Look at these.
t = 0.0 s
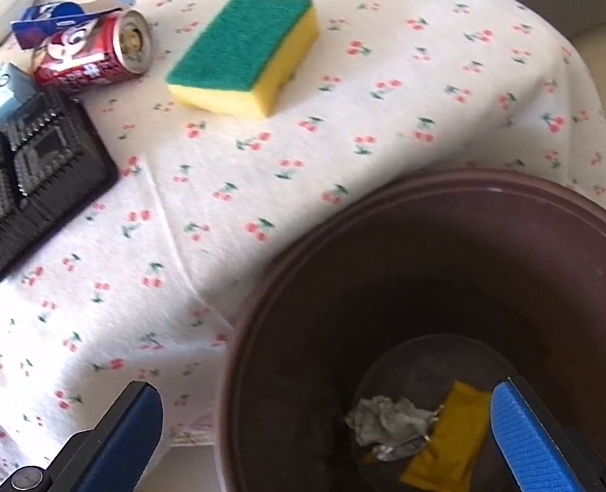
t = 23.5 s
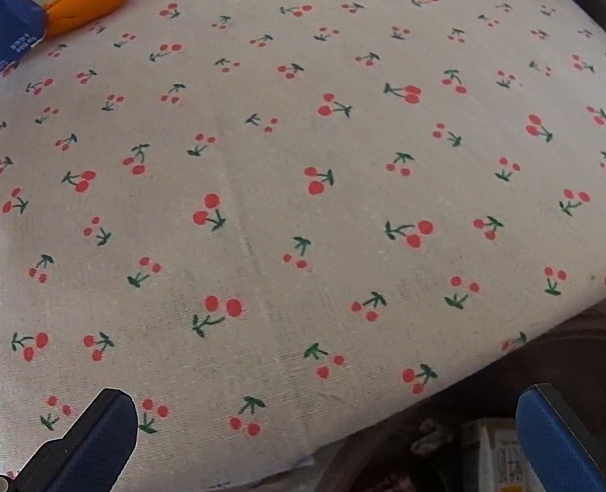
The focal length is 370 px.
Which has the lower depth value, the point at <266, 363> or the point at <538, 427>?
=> The point at <538, 427> is closer.
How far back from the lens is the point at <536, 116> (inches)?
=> The depth is 6.9 in.
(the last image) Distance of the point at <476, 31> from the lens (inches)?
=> Roughly 7.9 in.
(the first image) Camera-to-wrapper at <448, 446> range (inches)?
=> About 15.2 in from the camera.
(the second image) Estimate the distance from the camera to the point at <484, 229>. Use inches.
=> That's 6.1 in.
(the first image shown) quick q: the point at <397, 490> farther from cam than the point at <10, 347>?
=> Yep
